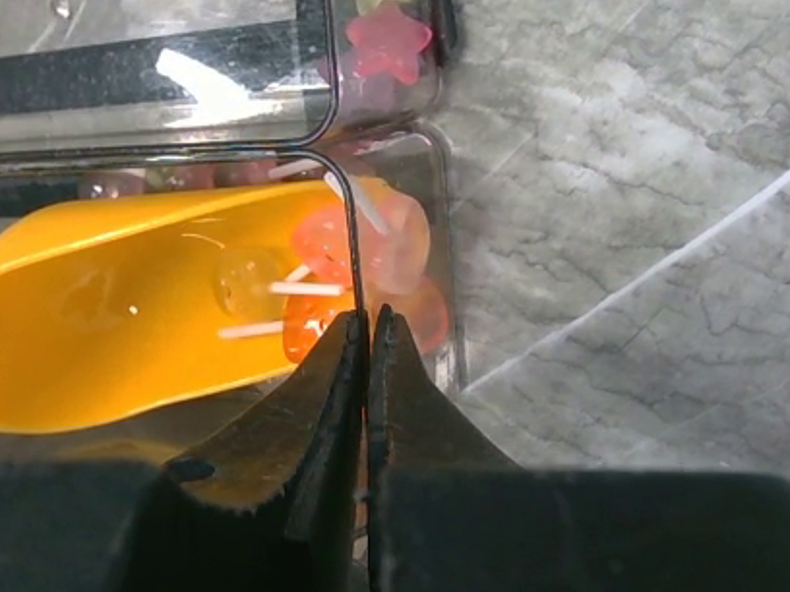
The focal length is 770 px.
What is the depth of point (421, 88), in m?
0.179
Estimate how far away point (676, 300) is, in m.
0.176
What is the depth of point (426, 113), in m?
0.188
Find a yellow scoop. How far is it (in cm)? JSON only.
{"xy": [82, 322], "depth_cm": 19.9}
